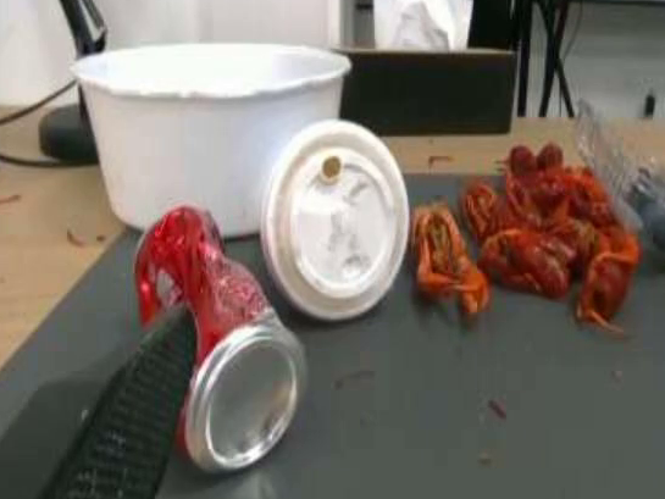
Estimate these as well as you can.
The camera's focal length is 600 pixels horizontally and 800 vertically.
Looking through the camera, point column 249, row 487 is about 25.9 centimeters away.
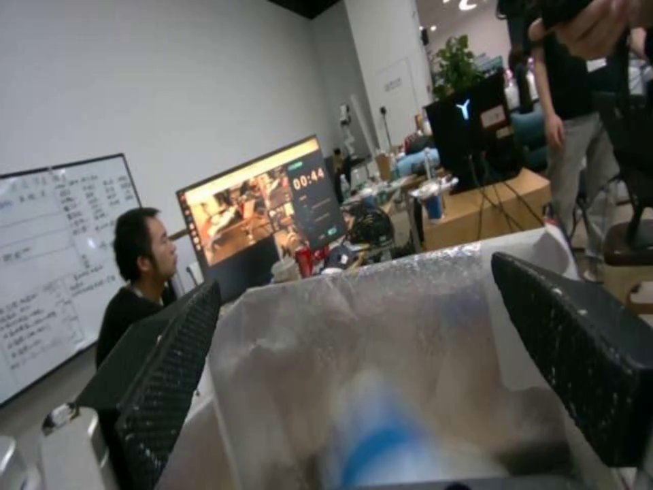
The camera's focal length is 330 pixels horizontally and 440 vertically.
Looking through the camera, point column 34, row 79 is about 212.4 centimeters away.
